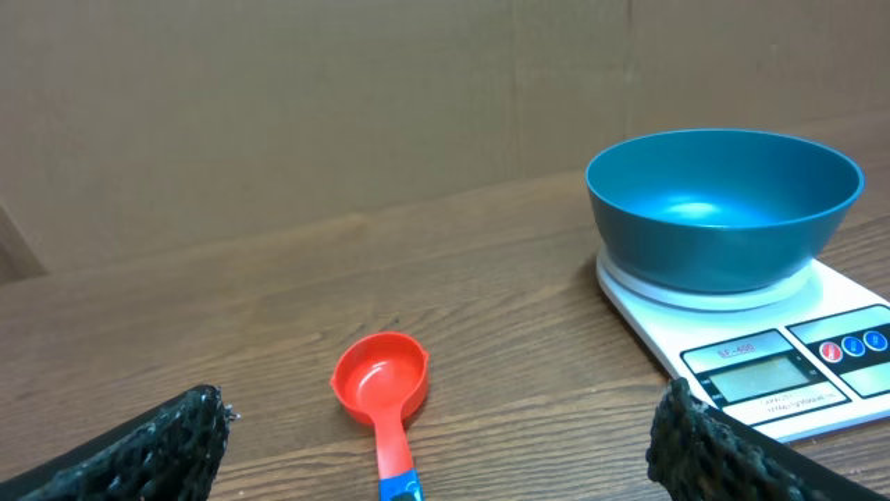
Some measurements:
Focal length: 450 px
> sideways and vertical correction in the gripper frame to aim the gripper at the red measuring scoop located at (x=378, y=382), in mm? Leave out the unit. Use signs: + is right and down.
(-48, 155)
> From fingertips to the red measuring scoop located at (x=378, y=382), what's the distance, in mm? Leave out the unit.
242
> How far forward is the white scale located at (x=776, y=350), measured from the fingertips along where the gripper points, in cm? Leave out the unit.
15.1
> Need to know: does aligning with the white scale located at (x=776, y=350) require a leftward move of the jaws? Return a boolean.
false
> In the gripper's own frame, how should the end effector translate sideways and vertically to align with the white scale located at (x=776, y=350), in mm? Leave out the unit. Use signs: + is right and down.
(204, 104)
